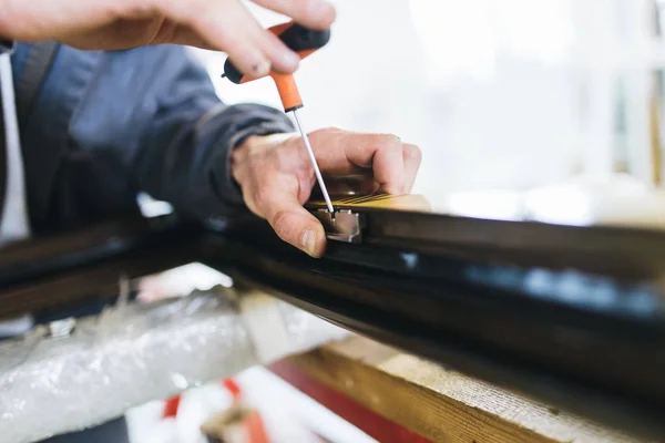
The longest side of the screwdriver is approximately 13.6 centimetres.
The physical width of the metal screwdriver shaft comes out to 0.4 centimetres.
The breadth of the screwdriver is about 7.2 centimetres.
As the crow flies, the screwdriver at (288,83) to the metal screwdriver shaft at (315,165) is 6.3 centimetres.
